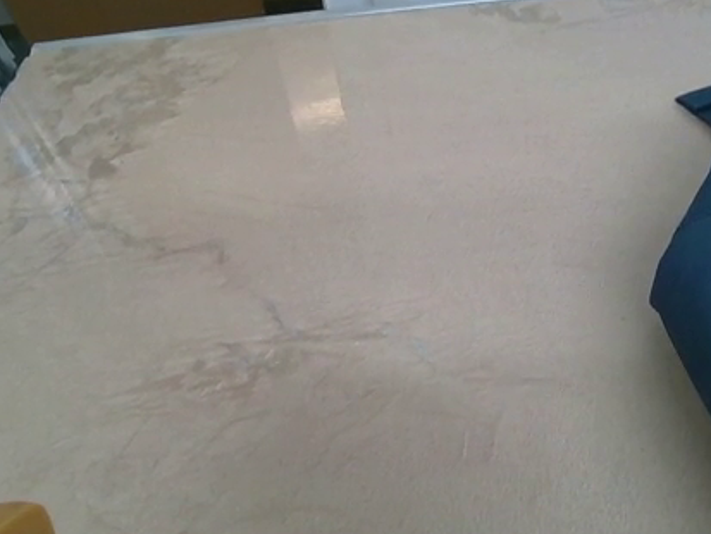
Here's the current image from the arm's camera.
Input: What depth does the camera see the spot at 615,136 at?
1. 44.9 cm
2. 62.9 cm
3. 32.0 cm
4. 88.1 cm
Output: 3. 32.0 cm
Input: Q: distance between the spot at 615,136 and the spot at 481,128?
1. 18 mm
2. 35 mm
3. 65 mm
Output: 3. 65 mm
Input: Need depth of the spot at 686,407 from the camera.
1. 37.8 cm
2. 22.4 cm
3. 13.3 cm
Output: 2. 22.4 cm
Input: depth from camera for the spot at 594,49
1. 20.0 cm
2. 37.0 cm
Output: 2. 37.0 cm
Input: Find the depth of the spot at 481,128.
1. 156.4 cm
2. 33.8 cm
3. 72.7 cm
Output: 2. 33.8 cm
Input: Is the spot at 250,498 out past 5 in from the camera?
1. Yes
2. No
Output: 1. Yes
